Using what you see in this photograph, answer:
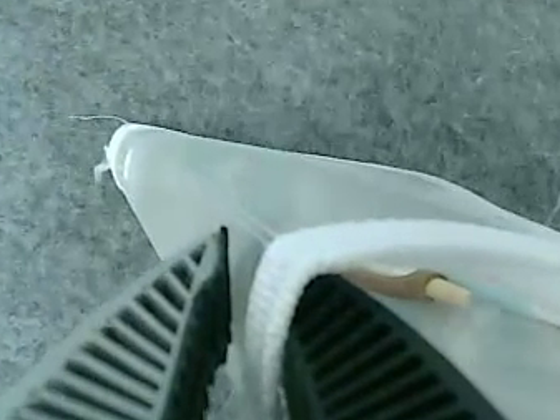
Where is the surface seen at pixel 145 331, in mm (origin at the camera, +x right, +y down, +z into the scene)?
(-18, 17, 105)

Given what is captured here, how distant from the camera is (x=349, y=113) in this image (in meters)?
0.311

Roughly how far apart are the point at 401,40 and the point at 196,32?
8.8cm

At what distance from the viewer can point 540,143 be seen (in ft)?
1.069

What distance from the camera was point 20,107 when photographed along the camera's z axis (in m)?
0.289

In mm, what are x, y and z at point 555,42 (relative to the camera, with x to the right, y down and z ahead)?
(125, -76, 334)

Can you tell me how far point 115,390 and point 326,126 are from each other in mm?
225

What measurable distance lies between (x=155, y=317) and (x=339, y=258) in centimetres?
2.9

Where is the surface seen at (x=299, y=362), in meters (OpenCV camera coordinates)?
(0.003, 0.021, 0.103)

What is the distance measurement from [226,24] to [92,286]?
0.117 meters

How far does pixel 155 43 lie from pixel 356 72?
0.084m

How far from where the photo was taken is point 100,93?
0.295m

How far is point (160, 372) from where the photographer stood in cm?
9.8

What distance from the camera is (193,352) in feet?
0.347

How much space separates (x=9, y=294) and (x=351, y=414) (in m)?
0.219

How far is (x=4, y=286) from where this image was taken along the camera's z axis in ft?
0.928

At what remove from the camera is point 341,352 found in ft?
0.337

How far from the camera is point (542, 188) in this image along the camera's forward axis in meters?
0.323
